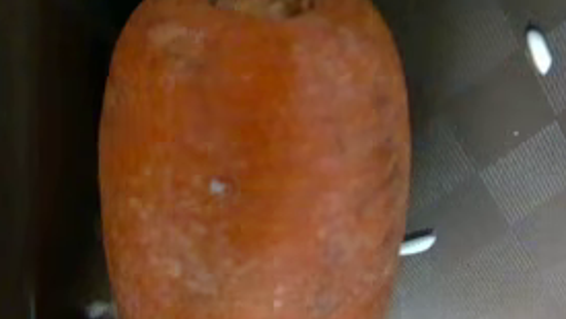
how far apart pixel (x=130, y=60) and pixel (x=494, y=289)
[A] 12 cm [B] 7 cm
B
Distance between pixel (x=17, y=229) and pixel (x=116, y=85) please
3 cm
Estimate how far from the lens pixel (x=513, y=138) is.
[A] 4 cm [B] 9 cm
B
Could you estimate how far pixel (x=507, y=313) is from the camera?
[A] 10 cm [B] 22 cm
A
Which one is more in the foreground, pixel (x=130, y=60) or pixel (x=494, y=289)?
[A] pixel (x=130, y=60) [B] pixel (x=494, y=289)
A
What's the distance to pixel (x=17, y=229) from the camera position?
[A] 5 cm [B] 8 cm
B
